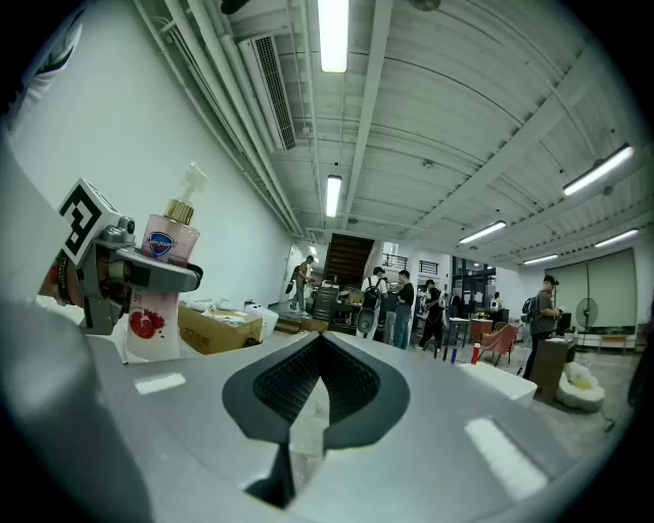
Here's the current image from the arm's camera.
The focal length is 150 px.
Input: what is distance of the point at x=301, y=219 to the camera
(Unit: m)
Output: 4.13 m
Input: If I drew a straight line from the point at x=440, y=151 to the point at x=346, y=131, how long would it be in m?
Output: 1.11 m
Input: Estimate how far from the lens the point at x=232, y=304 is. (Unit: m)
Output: 2.28 m
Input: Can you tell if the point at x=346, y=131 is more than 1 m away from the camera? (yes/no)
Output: yes
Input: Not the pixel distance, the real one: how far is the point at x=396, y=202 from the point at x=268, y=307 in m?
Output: 3.78 m
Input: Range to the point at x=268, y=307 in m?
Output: 3.80 m
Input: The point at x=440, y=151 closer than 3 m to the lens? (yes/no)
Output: yes
